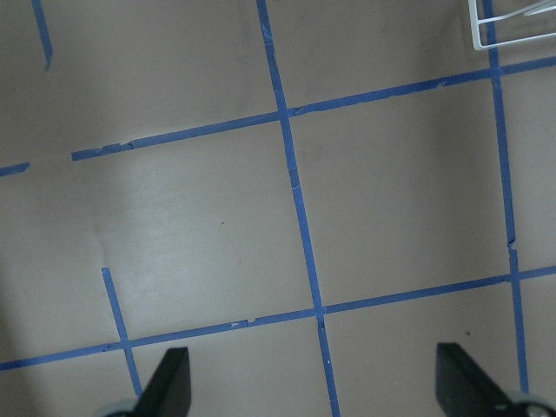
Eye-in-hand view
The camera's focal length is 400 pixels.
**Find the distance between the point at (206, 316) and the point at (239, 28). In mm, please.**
340 millimeters.

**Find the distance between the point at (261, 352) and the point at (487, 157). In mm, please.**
356 millimeters.

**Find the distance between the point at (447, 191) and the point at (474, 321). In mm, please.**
167 millimeters.

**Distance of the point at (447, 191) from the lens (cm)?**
46.8 centimeters.

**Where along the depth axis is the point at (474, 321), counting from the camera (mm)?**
495 millimeters.

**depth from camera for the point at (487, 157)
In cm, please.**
46.0 centimeters.

